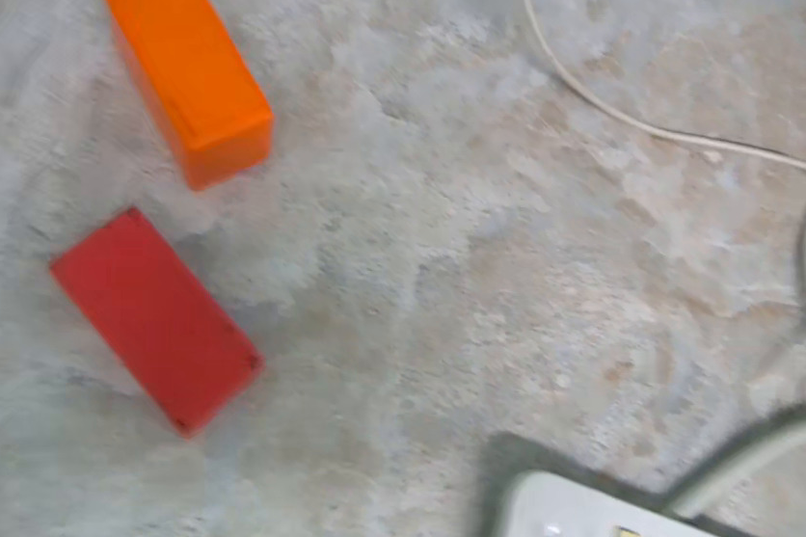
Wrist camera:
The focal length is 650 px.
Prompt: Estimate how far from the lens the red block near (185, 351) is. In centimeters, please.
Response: 18.3 centimeters

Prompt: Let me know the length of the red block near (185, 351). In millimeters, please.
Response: 61 millimeters

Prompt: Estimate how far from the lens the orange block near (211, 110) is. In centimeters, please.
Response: 19.6 centimeters

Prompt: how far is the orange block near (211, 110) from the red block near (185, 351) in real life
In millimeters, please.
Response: 67 millimeters

